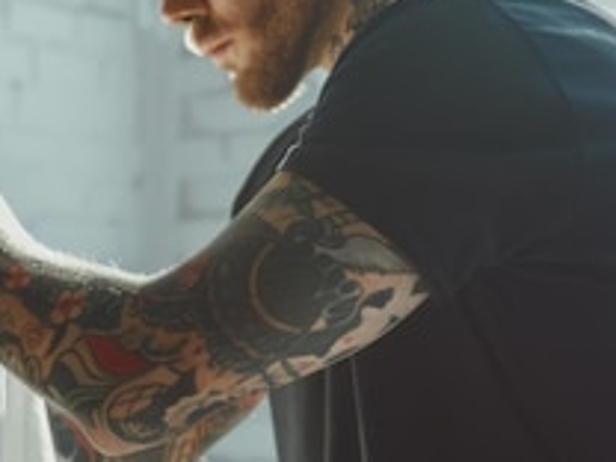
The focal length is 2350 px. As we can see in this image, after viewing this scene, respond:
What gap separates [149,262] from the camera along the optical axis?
486 cm

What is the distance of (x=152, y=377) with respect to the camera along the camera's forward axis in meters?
1.81

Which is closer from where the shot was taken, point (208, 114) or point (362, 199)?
point (362, 199)

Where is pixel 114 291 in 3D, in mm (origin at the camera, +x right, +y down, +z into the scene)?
(-152, 48, 1840)

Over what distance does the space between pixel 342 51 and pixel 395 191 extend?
0.24 metres

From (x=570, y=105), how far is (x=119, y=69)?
3099mm

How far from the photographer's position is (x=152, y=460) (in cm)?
230

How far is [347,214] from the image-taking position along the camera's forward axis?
5.73 feet

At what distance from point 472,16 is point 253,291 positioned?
10.6 inches

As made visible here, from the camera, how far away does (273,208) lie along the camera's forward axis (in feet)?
5.85

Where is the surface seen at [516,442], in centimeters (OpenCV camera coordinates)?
(16, 16, 180)

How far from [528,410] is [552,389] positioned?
24 mm

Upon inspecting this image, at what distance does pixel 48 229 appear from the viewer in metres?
4.54

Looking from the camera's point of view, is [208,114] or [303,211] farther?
[208,114]

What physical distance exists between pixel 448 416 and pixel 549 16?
1.04 ft

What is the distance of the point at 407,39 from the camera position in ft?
5.86

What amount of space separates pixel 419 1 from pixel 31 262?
0.38 meters

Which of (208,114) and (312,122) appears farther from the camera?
(208,114)

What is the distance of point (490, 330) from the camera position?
1807 millimetres

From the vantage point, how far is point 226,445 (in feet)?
15.4

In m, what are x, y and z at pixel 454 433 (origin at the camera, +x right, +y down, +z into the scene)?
(0.11, 0.15, 1.81)
